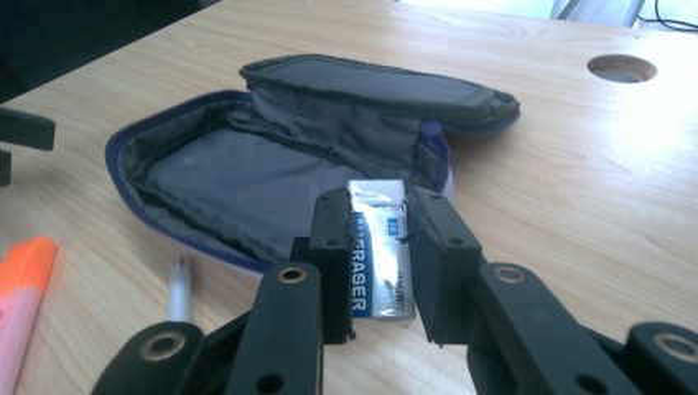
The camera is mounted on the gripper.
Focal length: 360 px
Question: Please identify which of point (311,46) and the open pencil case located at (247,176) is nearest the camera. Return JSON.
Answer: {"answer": "open pencil case located at (247,176)"}

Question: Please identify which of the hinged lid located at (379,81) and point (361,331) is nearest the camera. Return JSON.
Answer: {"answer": "point (361,331)"}

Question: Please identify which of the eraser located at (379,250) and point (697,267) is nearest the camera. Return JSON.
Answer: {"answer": "eraser located at (379,250)"}

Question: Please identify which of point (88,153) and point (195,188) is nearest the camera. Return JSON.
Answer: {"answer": "point (195,188)"}

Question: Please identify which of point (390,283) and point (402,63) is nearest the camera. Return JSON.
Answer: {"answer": "point (390,283)"}

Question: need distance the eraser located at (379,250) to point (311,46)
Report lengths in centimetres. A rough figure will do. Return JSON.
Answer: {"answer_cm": 36}

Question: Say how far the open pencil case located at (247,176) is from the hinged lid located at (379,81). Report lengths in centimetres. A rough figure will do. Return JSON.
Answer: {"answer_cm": 12}

